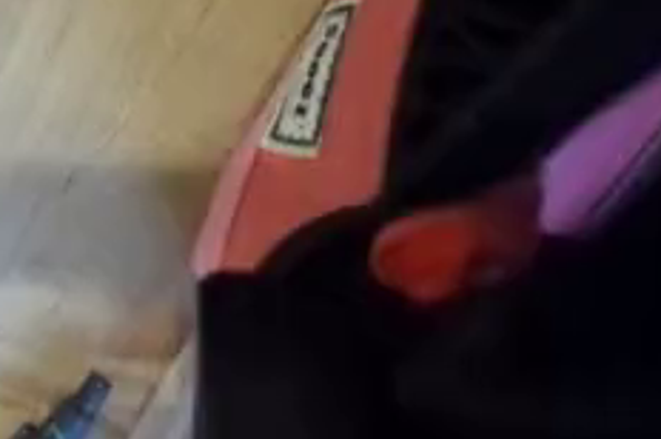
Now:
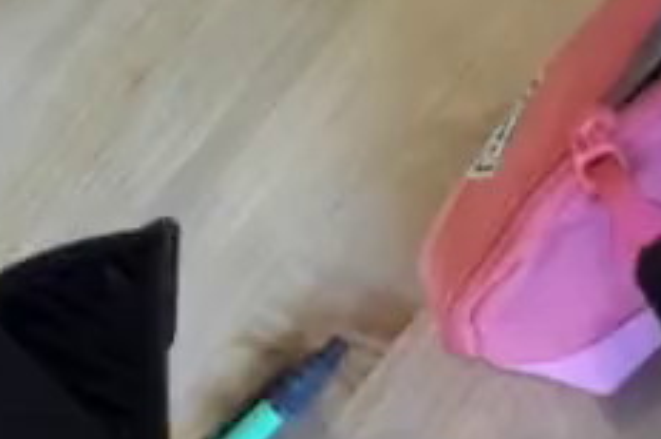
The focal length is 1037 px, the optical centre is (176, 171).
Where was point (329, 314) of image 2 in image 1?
[73, 346]
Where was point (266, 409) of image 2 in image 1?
out of view
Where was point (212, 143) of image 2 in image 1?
out of view
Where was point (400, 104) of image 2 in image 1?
[139, 25]
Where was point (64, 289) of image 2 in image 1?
on the gripper
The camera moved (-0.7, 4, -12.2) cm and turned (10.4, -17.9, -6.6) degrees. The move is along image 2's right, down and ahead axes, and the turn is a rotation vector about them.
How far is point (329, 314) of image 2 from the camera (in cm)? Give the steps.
Match in image 1: (73, 346)
Lens distortion: small
Corrected for the turn = (73, 346) rotated by (-10.4, 17.9, 6.6) degrees = (371, 559)
Disparity in y = 559 - 314 = 245 px
Pixels from centre = 559 - 171 = 388 px
Depth = (focal length · move down - pixels from centre · move ahead) / disparity = (1037 · 4 - 388 · (-12.2)) / 245 = (4148 - (-4733.6)) / 245 = 8881.6 / 245 = 36.3 cm
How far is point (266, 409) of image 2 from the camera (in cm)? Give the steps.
Match in image 1: out of view, so can't triangulate
Depth by eye ≈ 35.6 cm
